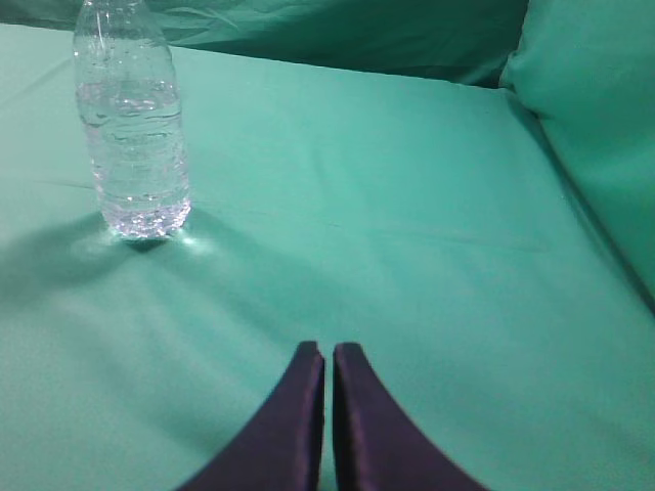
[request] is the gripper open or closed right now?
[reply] It looks closed or nearly so, with only a thin gap between the two dark fingers.
[request] What's the distance to point (397, 219) from the camera position in cm?
[reply] 40.6cm
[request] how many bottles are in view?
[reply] just one
[request] Which has the larger distance to the camera, the tabletop at (389, 205) or point (318, 318)?
[reply] the tabletop at (389, 205)
[request] ok so point (394, 214) and point (9, 364), which one is further away from the camera in this shot
[reply] point (394, 214)
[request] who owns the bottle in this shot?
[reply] can't tell from a photo
[request] In terms of distance to the camera, which is greater: point (577, 116) or point (18, 295)?
[reply] point (577, 116)
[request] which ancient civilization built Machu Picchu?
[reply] The Inca built it in the 15th century.
